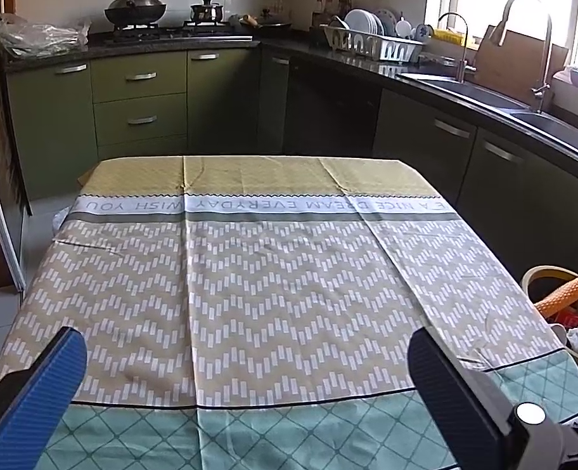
Which is nearer to the camera, would you say: the trash bin located at (543, 274) or the table located at (251, 289)?

The table

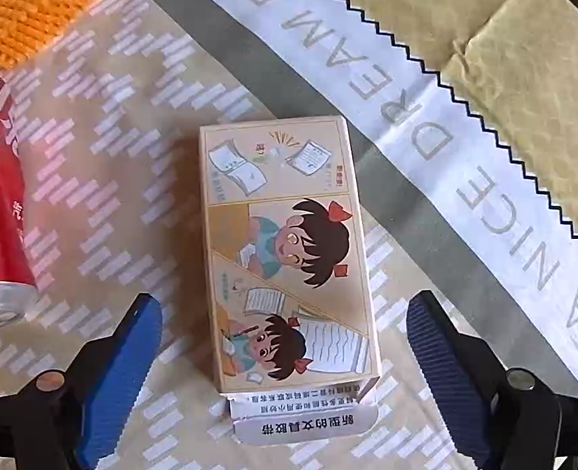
Which is nearer to the camera, would you say: the cartoon box located at (289, 252) or the table located at (573, 84)?

The cartoon box

